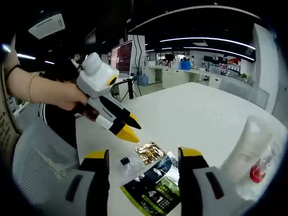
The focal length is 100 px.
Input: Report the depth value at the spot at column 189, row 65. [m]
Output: 2.343 metres
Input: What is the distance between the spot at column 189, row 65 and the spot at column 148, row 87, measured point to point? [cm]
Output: 163.0 centimetres
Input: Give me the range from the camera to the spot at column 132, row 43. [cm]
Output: 46.0 centimetres
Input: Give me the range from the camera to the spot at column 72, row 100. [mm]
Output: 157 millimetres
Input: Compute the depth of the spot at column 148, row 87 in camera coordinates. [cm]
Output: 331.1 centimetres
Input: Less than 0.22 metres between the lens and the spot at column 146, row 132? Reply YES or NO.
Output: NO
